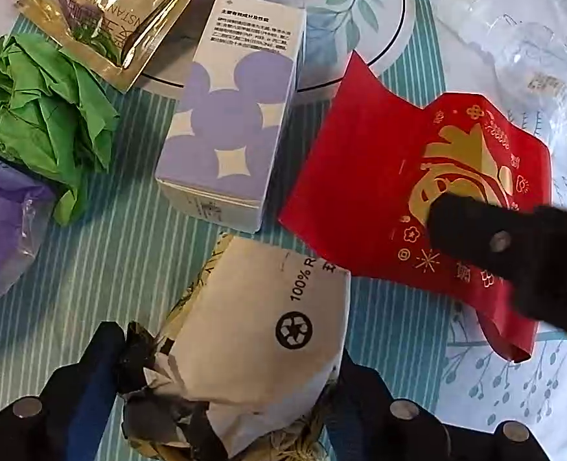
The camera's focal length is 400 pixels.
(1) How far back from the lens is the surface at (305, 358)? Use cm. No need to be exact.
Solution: 9
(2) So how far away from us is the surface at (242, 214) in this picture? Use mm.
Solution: 129
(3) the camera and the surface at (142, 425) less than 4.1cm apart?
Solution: no
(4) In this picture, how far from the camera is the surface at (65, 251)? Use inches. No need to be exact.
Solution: 6
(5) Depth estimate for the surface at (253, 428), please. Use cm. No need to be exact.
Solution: 9
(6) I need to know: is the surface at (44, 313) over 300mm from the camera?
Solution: no
